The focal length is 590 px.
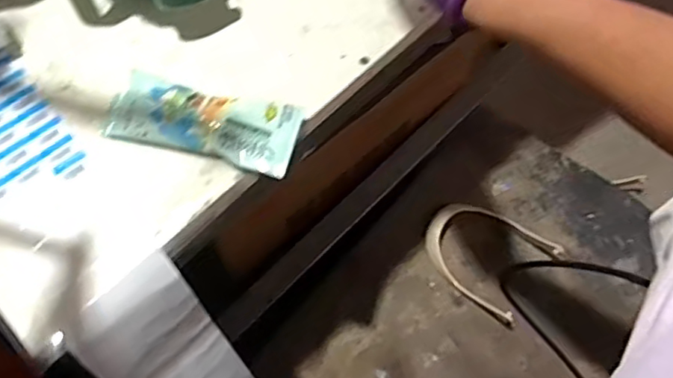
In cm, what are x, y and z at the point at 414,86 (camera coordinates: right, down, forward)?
(13.5, -18.1, 104.9)

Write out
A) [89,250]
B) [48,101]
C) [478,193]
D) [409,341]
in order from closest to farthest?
1. [89,250]
2. [48,101]
3. [409,341]
4. [478,193]

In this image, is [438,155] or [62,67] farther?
[438,155]

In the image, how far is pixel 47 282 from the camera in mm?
506

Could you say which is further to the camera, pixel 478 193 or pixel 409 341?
pixel 478 193

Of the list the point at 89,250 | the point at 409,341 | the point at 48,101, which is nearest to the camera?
the point at 89,250

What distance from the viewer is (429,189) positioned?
108.4 cm

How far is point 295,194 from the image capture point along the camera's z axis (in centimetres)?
97.6

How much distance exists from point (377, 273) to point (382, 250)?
0.043 m

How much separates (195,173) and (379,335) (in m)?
0.525

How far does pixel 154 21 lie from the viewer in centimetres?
63.8

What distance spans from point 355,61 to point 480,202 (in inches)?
20.89

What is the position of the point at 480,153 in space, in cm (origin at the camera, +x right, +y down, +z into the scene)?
(26.4, -6.7, 111.6)

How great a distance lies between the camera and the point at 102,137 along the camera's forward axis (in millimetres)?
566

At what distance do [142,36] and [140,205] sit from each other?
20.3 centimetres

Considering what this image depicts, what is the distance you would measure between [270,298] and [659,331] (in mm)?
736

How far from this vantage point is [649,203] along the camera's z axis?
1.230m

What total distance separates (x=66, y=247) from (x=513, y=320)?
27.75 inches

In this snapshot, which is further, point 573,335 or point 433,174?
point 433,174

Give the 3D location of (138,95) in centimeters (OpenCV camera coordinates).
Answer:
(-19.4, -9.1, 55.7)

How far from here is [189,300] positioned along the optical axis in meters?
0.541

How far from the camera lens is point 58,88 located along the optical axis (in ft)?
1.936

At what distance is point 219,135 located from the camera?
548mm
